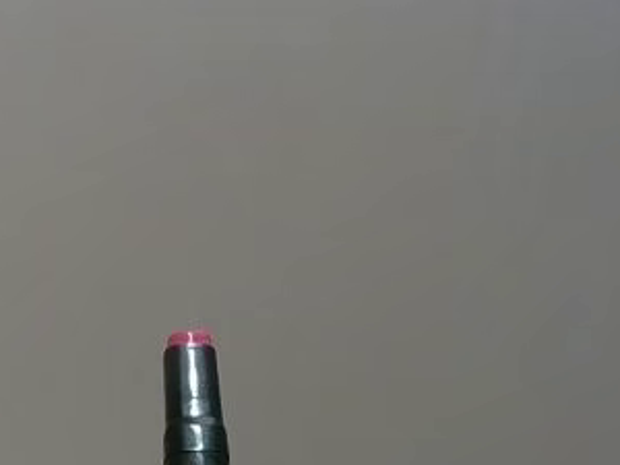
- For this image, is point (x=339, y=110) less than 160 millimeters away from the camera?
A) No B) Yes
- A)
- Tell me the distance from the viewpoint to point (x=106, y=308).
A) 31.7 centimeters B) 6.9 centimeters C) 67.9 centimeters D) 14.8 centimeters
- A)
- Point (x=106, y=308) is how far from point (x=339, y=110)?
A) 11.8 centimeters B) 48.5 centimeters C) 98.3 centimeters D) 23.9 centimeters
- A)
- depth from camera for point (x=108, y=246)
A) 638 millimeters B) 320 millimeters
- B)
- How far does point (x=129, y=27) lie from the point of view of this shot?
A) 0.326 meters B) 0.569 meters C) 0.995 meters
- A)
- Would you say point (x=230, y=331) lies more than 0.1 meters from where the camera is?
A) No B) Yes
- B)
